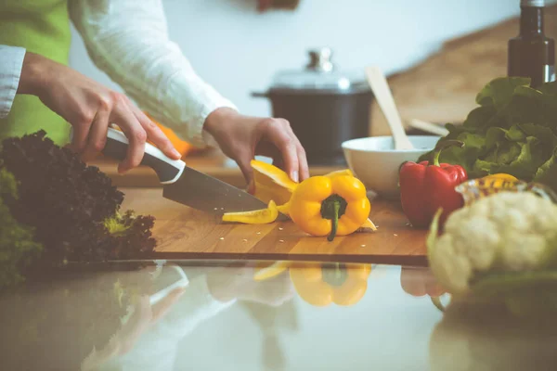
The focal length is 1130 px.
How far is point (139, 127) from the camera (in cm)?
148.6
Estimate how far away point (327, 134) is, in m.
2.124
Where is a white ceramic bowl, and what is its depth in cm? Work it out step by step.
Location: (382, 160)
Edges: (350, 169), (434, 146)
Apparent size = sqrt((434 - 350)**2 + (169 - 146)**2) = 87 px
Real size ~ 12.8 cm
Distance = focal length * real size / apparent size = 1130 * 12.8 / 87 = 166.3 cm
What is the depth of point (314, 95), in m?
2.121
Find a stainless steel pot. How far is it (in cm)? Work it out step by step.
Location: (322, 106)
Edges: (298, 70), (344, 164)
Apparent size = sqrt((344 - 298)**2 + (164 - 70)**2) = 105 px
Real size ~ 19.8 cm
Distance = focal length * real size / apparent size = 1130 * 19.8 / 105 = 213.1 cm
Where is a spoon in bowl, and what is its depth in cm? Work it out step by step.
Location: (388, 107)
Edges: (371, 66), (406, 148)
Apparent size = sqrt((406 - 371)**2 + (148 - 66)**2) = 89 px
Real size ~ 14.0 cm
Distance = focal length * real size / apparent size = 1130 * 14.0 / 89 = 177.8 cm
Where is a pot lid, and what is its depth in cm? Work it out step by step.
Location: (320, 76)
Edges: (275, 75), (365, 77)
Apparent size = sqrt((365 - 275)**2 + (77 - 75)**2) = 90 px
Real size ~ 17.3 cm
Distance = focal length * real size / apparent size = 1130 * 17.3 / 90 = 217.2 cm
